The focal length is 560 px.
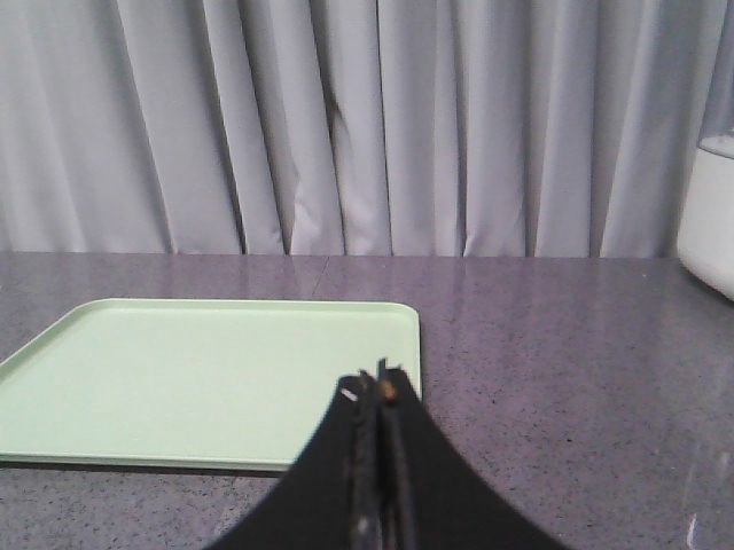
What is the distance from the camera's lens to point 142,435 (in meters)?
0.425

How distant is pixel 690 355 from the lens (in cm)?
53.1

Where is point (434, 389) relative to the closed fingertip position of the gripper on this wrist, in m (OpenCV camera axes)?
(0.058, 0.077, 0.367)

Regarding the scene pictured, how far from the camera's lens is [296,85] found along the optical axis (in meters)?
0.757

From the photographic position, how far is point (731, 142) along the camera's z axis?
2.173 ft

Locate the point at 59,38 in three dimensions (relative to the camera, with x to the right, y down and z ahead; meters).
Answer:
(-0.403, -0.296, 0.754)

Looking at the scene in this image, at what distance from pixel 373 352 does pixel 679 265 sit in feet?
1.559

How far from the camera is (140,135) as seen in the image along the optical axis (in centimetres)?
80.4

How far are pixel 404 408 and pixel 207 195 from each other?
76.6 cm

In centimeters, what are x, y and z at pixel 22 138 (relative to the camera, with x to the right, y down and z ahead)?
(-48.4, -17.6, 80.8)

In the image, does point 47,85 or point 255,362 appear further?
point 47,85

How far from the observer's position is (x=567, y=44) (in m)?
0.707

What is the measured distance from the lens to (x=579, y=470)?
39.0 centimetres

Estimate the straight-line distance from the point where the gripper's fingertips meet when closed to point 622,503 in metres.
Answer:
0.317

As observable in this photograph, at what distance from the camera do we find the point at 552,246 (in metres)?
0.814

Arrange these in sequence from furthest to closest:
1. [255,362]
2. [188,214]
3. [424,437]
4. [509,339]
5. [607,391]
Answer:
[188,214]
[509,339]
[255,362]
[607,391]
[424,437]

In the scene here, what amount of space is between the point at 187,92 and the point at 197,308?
1.019 ft

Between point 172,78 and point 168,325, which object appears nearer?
point 168,325

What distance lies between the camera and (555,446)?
0.414 metres

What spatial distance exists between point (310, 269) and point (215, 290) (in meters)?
0.132

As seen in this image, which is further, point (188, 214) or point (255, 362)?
point (188, 214)

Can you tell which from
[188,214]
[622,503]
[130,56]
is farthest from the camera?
[188,214]

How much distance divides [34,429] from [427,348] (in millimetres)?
337

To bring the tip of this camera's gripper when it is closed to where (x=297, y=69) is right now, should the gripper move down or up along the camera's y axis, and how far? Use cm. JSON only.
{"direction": "up", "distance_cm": 28.7}

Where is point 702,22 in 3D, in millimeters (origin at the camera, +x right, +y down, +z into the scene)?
(408, -288, 685)

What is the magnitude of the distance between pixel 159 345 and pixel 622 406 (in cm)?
42.2

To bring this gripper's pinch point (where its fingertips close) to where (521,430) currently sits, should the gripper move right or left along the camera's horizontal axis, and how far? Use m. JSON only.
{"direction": "right", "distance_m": 0.117}
